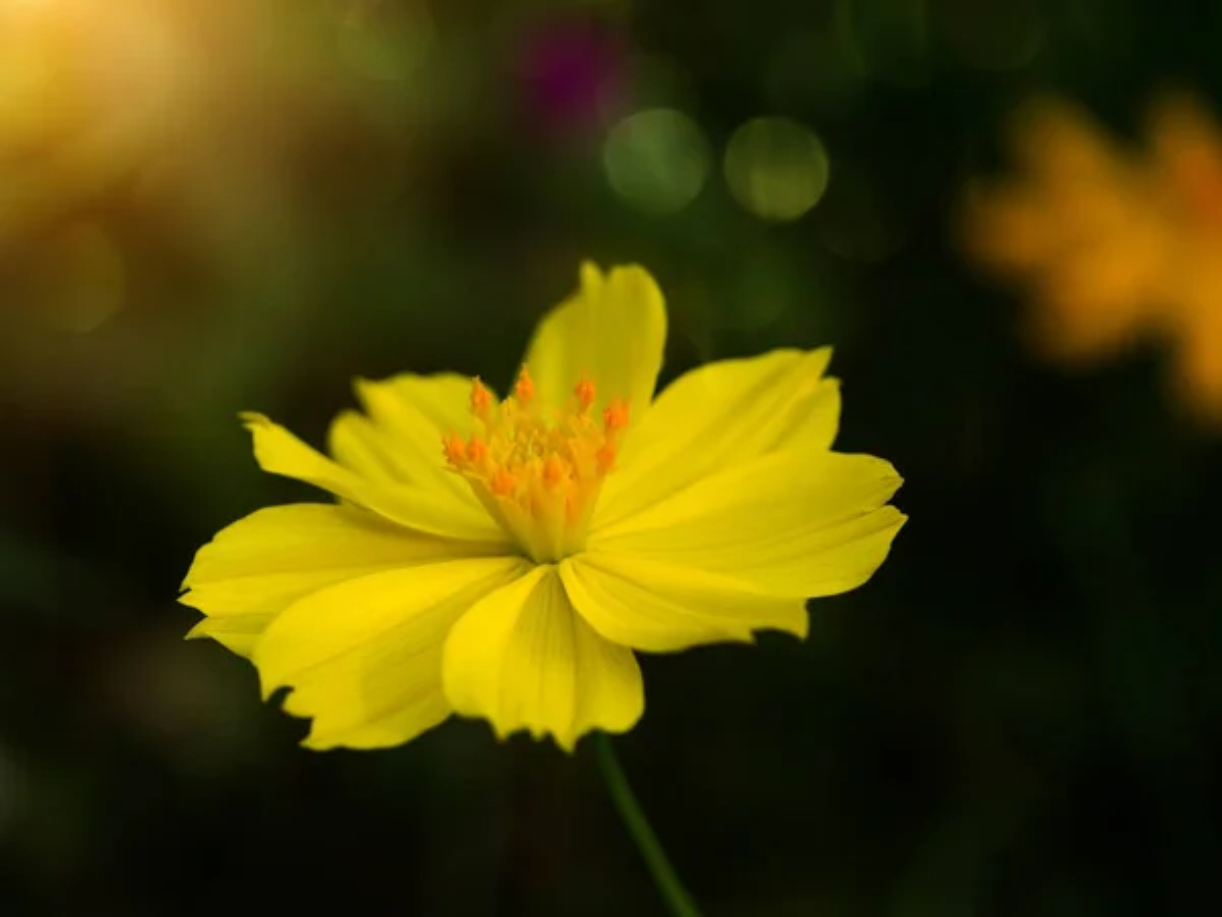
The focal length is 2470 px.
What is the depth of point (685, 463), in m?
0.204
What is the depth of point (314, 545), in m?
0.193
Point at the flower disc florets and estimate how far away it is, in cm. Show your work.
Position in the image: (538, 463)
Edge pixels: (522, 367), (565, 557)
Apparent size = sqrt((565 - 522)^2 + (557 - 367)^2) = 195 px
Real size ≈ 1.6 cm
Depth = focal length * real size / apparent size = 2470 * 1.6 / 195 = 20.3 cm
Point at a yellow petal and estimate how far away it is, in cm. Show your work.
Position in the image: (298, 565)
Edge pixels: (184, 598), (497, 545)
Apparent size = sqrt((497 - 184)^2 + (598 - 545)^2) = 317 px
Real size ≈ 2.4 cm
Depth = focal length * real size / apparent size = 2470 * 2.4 / 317 = 18.7 cm
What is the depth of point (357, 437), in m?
0.214
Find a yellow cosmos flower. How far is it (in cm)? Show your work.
Position in the image: (542, 528)
Edge pixels: (194, 632), (891, 467)
Apparent size = sqrt((891 - 194)^2 + (632 - 467)^2) = 716 px
Real size ≈ 5.6 cm
Depth = focal length * real size / apparent size = 2470 * 5.6 / 716 = 19.3 cm
